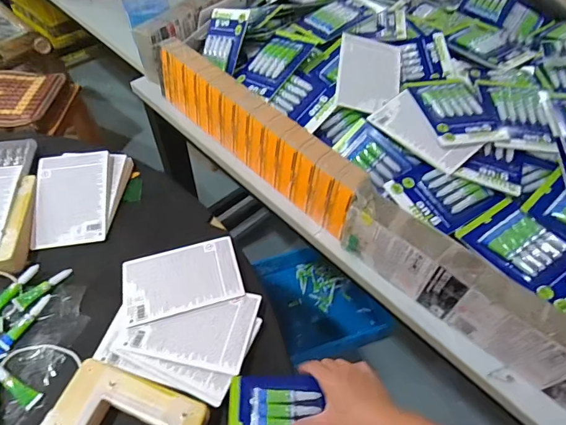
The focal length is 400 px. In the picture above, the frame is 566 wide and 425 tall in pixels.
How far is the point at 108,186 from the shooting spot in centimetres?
66.8

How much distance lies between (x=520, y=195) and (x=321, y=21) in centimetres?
51.2

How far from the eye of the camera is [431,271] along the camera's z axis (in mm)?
525

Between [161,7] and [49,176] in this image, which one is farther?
[161,7]

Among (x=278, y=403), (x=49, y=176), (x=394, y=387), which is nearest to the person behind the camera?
(x=278, y=403)

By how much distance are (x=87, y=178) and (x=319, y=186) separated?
389 millimetres

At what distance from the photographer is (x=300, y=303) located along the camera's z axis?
1.413m

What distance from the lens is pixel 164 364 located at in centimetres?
51.2

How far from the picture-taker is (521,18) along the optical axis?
0.954 m

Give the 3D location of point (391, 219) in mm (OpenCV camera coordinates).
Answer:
(150, 10, 547)

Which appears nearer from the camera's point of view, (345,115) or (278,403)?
(278,403)

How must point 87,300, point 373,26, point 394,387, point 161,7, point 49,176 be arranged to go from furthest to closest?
1. point 394,387
2. point 161,7
3. point 373,26
4. point 49,176
5. point 87,300

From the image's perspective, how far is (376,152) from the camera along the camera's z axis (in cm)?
65.0

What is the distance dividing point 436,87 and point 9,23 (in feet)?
4.734

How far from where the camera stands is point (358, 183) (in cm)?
57.7

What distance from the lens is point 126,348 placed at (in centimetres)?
52.7

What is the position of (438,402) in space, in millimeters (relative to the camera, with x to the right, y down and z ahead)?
(470, 573, 1196)

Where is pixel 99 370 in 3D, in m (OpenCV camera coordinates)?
(-0.225, 0.193, 0.485)

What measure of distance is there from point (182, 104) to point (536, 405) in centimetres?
77.5

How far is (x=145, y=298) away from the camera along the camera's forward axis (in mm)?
569

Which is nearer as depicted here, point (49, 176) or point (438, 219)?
point (438, 219)

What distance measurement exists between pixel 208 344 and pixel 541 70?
78.1 centimetres

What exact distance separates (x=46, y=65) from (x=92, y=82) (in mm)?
923
